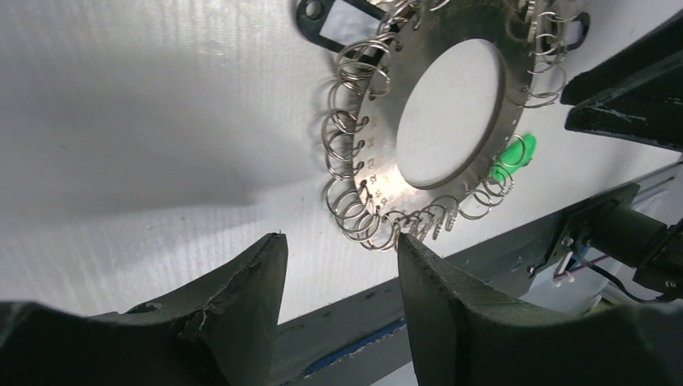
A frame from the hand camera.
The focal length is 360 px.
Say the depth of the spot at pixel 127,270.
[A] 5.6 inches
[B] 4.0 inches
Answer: [A] 5.6 inches
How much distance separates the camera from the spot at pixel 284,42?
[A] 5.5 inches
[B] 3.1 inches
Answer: [A] 5.5 inches
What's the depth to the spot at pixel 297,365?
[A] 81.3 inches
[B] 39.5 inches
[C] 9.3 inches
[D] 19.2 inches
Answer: [C] 9.3 inches
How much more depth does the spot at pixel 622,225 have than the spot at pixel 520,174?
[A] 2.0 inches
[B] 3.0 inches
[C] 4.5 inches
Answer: [C] 4.5 inches
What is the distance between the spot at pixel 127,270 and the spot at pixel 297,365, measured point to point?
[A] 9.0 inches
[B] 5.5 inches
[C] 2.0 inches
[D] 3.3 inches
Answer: [B] 5.5 inches
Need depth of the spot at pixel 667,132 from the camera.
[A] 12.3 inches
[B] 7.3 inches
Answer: [B] 7.3 inches
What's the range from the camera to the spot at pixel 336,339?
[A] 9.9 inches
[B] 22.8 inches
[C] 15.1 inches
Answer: [A] 9.9 inches
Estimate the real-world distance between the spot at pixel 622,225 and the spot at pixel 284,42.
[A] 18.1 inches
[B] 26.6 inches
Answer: [A] 18.1 inches
